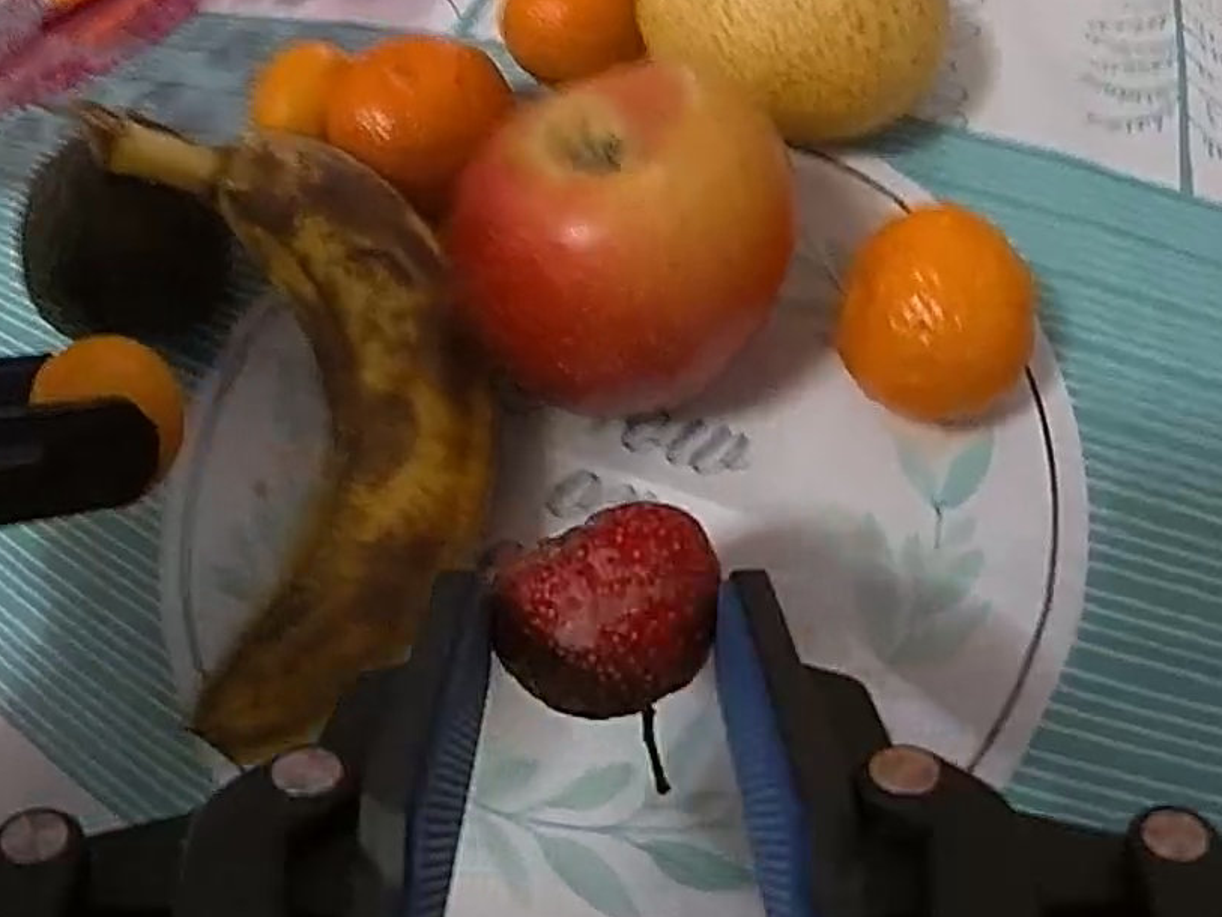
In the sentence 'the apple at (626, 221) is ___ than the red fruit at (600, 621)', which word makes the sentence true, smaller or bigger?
bigger

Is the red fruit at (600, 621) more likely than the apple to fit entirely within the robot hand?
yes

